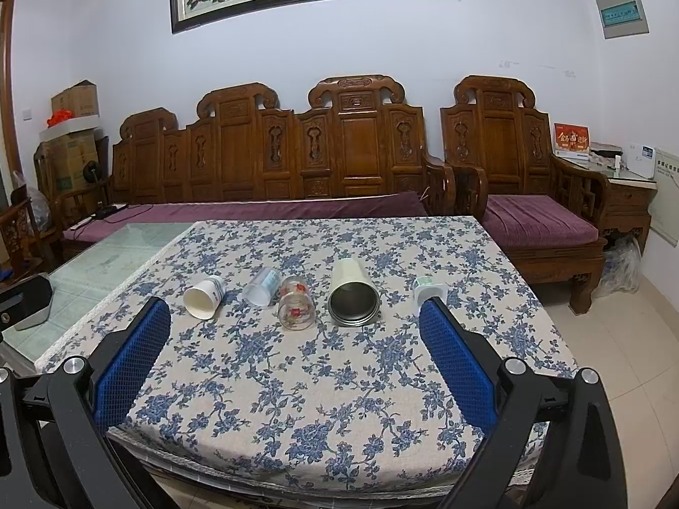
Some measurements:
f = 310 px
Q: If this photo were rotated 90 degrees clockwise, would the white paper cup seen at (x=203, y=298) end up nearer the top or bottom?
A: Top.
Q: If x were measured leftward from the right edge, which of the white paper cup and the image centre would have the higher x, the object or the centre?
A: The object.
